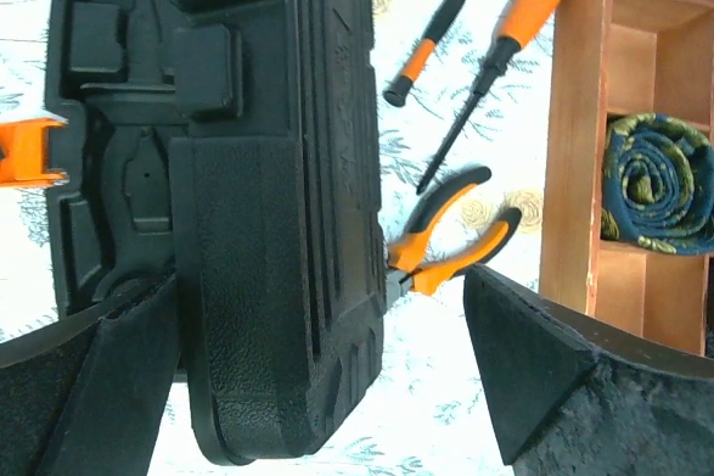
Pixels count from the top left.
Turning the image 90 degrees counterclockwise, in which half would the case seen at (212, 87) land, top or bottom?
bottom
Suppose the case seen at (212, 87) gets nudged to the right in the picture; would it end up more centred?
yes
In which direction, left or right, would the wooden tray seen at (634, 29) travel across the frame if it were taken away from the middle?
right
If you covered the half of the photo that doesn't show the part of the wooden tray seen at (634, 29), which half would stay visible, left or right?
right
